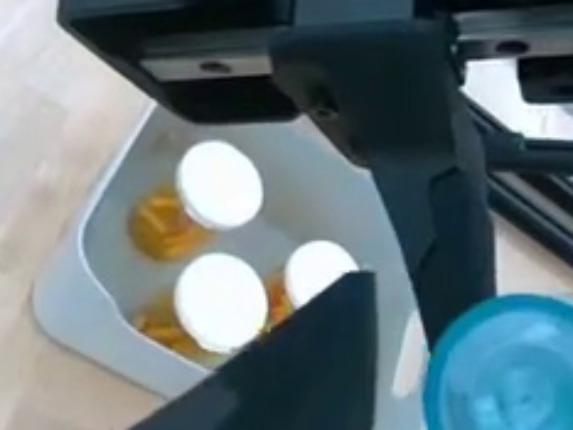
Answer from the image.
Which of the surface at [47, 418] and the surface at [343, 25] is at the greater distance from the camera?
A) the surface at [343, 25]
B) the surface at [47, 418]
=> B) the surface at [47, 418]
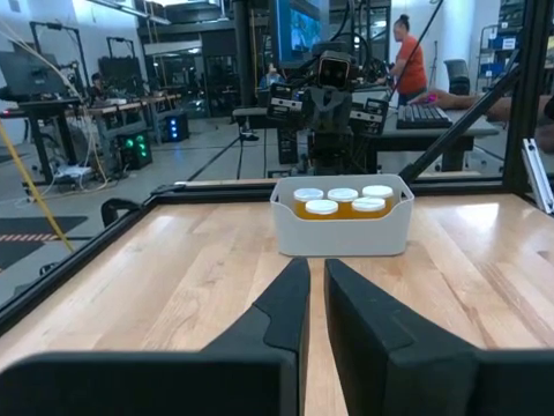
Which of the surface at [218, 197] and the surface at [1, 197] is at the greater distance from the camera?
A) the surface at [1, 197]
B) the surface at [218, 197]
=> A) the surface at [1, 197]
